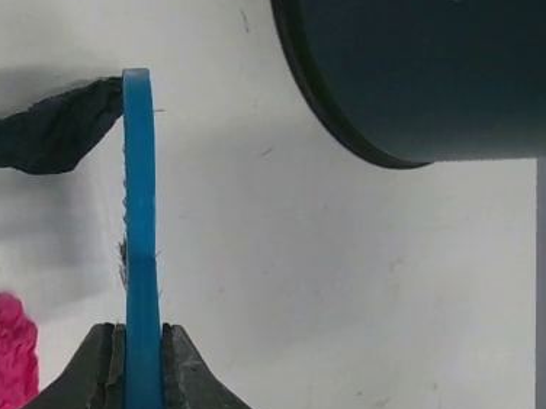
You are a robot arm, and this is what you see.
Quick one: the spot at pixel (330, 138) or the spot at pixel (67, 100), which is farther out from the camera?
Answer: the spot at pixel (330, 138)
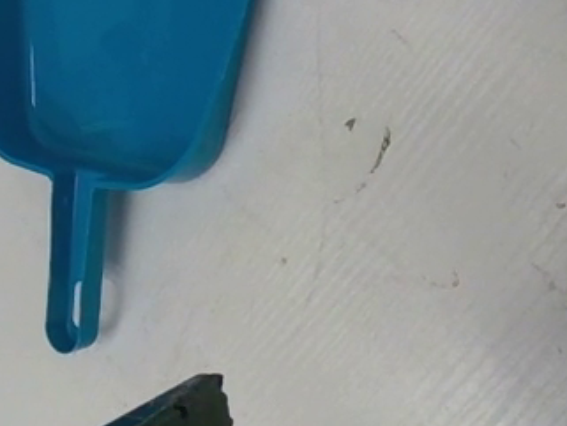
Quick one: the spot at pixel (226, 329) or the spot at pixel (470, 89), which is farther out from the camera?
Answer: the spot at pixel (226, 329)
